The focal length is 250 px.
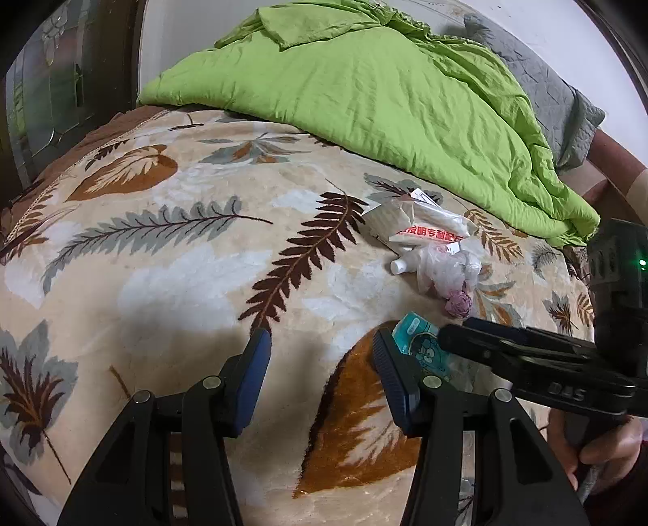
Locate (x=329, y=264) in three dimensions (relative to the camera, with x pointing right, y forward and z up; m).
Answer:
(0.006, 0.227, 0.004)

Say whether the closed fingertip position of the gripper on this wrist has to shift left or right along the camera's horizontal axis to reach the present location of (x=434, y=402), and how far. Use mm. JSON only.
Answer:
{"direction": "right", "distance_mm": 37}

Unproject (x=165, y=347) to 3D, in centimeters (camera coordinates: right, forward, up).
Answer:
(-10.3, 13.4, -5.1)

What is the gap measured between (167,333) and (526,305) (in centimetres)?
41.1

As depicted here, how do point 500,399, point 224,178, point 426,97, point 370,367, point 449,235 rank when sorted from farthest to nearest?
point 426,97, point 224,178, point 449,235, point 370,367, point 500,399

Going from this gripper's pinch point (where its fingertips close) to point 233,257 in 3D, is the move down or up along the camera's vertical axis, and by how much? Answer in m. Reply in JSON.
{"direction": "up", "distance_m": 0.045}

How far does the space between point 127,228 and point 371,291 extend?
24.6 cm

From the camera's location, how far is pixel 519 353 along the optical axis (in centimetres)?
9.8

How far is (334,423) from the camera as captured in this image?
13.4 centimetres

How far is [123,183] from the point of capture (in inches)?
8.58

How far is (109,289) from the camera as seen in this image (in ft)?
0.472

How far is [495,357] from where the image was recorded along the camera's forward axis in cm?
11.1

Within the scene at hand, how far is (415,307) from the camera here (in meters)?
0.222

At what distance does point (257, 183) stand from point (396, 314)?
0.198 meters

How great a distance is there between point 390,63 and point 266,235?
0.505 metres

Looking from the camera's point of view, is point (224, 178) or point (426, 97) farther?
point (426, 97)

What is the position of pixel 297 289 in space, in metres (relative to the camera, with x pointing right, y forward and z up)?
(-0.020, 0.198, -0.016)

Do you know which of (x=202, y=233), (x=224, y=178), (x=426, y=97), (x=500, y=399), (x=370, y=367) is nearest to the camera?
(x=500, y=399)

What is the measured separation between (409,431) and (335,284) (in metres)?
0.154

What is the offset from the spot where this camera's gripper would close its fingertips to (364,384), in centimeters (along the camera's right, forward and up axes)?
(2.9, 2.7, -4.5)

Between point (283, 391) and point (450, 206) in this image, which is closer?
point (283, 391)

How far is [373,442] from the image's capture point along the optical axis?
0.424 feet

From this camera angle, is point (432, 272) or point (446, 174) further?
point (446, 174)

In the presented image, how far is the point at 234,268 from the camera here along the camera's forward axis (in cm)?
19.1

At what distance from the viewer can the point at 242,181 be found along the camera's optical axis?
10.15 inches

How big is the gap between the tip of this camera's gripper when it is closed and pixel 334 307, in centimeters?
6.7

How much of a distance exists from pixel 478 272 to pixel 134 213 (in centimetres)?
36.0
